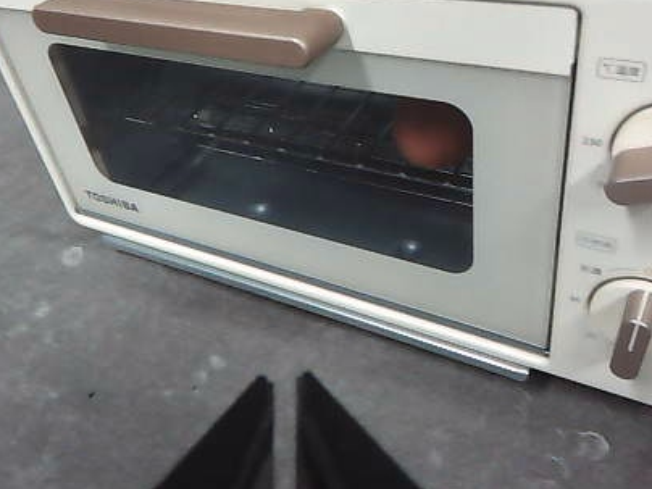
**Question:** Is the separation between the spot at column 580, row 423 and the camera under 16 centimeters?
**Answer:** No.

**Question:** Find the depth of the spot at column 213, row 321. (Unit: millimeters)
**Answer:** The spot at column 213, row 321 sits about 411 millimeters away.

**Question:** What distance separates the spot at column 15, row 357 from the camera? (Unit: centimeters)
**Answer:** 40.7 centimeters from the camera.

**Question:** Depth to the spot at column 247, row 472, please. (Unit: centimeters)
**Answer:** The camera is 8.8 centimeters from the spot at column 247, row 472.

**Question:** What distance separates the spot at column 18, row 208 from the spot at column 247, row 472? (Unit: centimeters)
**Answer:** roughly 47.7 centimeters

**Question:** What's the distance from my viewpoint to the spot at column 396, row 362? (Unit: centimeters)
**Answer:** Approximately 37.7 centimeters.

